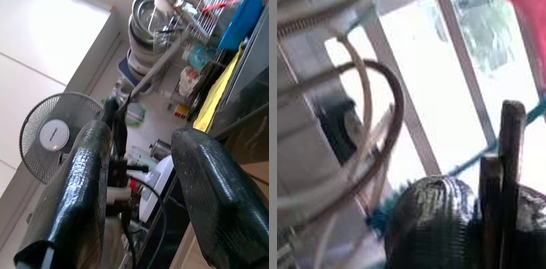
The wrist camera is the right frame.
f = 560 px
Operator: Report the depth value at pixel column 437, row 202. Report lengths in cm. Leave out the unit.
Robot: 8.0
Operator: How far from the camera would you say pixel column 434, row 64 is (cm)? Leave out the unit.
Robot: 75.9
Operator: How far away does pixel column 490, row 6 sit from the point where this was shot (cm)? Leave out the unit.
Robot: 74.6
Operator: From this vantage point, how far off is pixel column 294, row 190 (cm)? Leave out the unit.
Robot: 72.8
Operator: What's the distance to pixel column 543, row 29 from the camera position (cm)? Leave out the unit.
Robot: 75.6
